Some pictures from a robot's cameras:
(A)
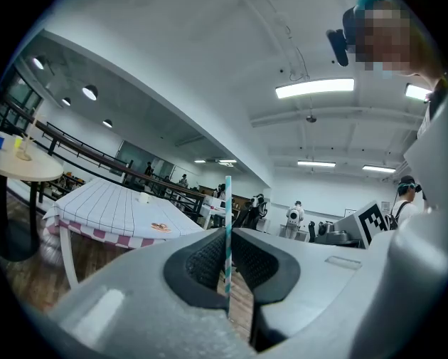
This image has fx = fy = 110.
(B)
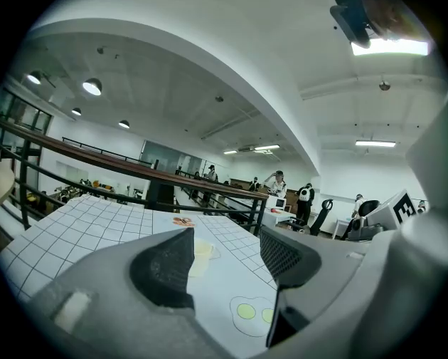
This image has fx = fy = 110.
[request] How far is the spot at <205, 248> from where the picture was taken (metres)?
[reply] The range from the camera to the spot at <205, 248> is 0.28 m.
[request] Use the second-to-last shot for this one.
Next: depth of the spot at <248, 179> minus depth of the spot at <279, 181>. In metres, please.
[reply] Measured from the camera, the spot at <248, 179> sits behind the spot at <279, 181> by 0.83 m.
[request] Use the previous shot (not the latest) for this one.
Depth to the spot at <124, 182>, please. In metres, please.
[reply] The range from the camera to the spot at <124, 182> is 3.64 m.
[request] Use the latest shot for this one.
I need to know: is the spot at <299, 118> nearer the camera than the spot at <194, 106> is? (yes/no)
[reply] yes
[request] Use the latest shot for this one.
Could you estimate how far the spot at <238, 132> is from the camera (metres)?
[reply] The spot at <238, 132> sits 3.92 m from the camera.
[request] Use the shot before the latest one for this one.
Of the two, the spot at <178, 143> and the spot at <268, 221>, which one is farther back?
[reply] Checking the spot at <178, 143> against the spot at <268, 221>, the farther from the camera turns out to be the spot at <178, 143>.
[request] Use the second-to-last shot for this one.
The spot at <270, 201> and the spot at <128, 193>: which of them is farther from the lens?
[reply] Of the spot at <270, 201> and the spot at <128, 193>, the more distant from the viewpoint is the spot at <270, 201>.
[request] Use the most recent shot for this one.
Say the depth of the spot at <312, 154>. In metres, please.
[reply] From where the picture was taken, the spot at <312, 154> is about 2.12 m away.
